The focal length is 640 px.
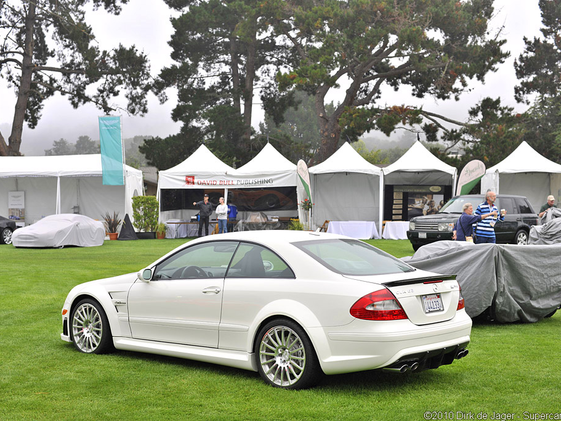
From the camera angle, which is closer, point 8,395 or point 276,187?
point 8,395

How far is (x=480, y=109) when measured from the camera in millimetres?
37840

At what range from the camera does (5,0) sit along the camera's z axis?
39.9 m

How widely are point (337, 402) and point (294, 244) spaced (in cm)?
151

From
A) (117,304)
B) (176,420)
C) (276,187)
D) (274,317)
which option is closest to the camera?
(176,420)

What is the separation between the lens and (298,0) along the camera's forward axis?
40.3m

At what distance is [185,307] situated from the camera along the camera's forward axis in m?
6.25

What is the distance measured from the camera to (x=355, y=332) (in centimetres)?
518

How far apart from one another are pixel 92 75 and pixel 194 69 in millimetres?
6883

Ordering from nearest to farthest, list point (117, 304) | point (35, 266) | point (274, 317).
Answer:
1. point (274, 317)
2. point (117, 304)
3. point (35, 266)

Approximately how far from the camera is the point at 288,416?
4.81m

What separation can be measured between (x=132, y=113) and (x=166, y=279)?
37505 mm

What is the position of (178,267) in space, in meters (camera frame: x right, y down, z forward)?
(-1.06, 0.60, 6.64)

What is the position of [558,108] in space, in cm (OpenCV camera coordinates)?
(2161, -791, 5027)

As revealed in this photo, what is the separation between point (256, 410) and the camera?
4982mm

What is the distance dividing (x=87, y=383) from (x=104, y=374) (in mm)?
315

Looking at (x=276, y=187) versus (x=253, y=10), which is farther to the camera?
(x=253, y=10)

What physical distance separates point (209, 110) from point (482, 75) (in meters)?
16.9

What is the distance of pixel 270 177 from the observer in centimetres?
2732

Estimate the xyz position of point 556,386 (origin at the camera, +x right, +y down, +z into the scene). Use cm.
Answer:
(242, 154, 566)

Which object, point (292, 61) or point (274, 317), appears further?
point (292, 61)

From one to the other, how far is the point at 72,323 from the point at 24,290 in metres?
5.43

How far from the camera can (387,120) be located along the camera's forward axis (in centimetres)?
3621
